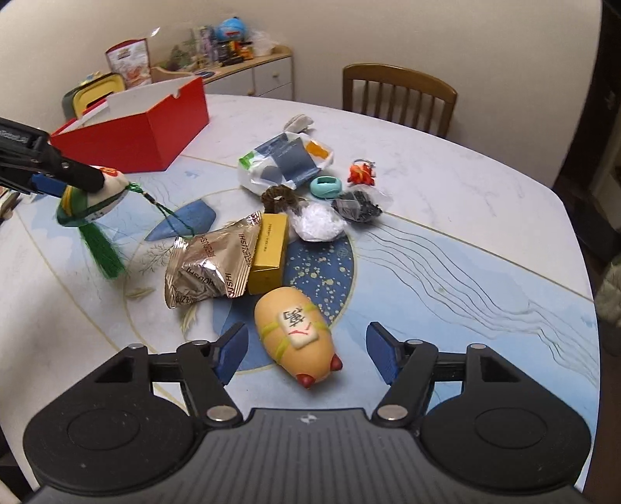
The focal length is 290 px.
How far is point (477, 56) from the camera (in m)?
0.77
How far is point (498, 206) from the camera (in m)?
0.36
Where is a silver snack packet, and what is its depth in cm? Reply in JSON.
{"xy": [210, 264], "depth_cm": 23.2}
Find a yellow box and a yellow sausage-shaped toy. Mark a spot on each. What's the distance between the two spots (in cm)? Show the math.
Yellow box: at (270, 252), depth ≈ 25.8 cm
Yellow sausage-shaped toy: at (294, 333), depth ≈ 19.0 cm
Offset across the image ≈ 6.0 cm
Depth offset = 25.8 - 19.0 = 6.8 cm
Straight-line distance = √(offset across the image² + depth offset²) = √(6.0² + 6.8²) = 9.1 cm
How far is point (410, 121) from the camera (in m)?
1.04
